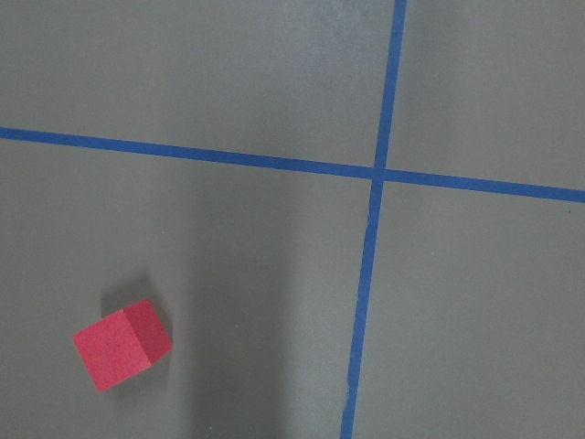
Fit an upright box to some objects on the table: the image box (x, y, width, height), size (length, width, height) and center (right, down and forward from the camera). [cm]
- red cube: [72, 299, 100, 92], [5.3, 5.0, 5.2], [-13.9, 10.2, 35.7] cm

